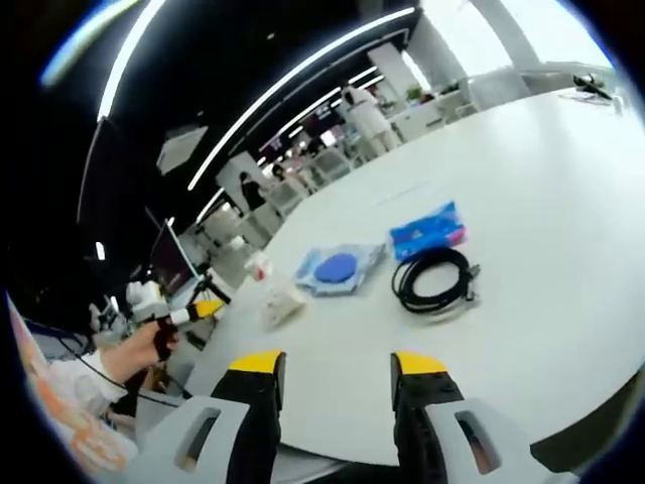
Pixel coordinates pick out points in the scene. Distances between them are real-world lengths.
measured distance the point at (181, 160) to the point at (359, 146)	295.7 cm
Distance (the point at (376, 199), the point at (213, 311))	51.9 cm
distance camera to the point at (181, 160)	268.6 cm
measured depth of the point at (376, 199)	61.5 cm
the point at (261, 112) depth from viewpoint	427.6 cm
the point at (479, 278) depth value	22.2 cm
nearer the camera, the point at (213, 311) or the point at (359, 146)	the point at (213, 311)
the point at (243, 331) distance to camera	49.3 cm
